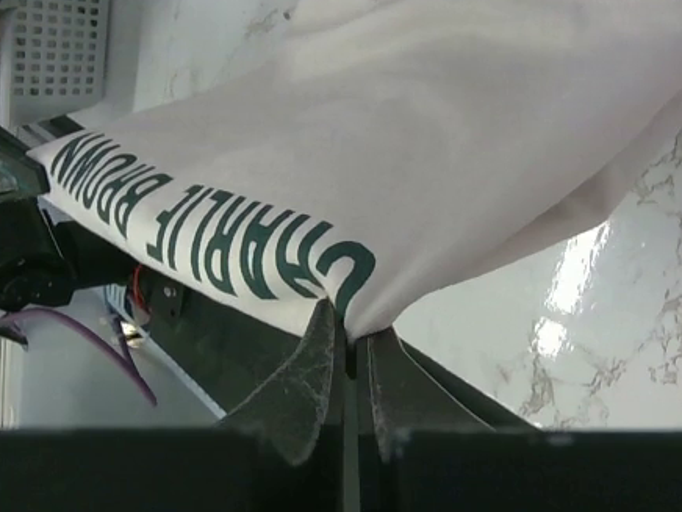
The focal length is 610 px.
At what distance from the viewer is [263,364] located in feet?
1.53

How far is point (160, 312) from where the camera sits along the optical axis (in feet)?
1.85

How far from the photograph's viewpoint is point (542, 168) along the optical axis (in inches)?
6.95

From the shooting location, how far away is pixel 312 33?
34.4 cm

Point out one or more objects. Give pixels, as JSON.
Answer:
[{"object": "cloth", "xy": [443, 151]}]

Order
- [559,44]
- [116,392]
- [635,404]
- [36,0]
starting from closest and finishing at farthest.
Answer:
[559,44] → [635,404] → [36,0] → [116,392]

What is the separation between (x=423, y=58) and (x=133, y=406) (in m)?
0.51

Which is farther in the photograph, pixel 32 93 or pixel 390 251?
pixel 32 93

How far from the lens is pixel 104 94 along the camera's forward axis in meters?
0.60

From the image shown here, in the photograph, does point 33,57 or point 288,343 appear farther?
point 33,57

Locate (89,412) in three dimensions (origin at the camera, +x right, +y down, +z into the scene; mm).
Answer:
(-286, 178, 712)

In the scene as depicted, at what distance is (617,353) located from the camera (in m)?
0.28

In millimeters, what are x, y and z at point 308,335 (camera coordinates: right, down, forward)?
(-6, 15, 120)

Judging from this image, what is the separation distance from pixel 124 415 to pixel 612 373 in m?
0.52

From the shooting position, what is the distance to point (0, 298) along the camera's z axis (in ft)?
1.59

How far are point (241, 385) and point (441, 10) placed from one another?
0.33m

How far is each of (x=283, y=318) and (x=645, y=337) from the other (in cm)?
19.5

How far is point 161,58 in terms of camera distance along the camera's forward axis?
524 mm
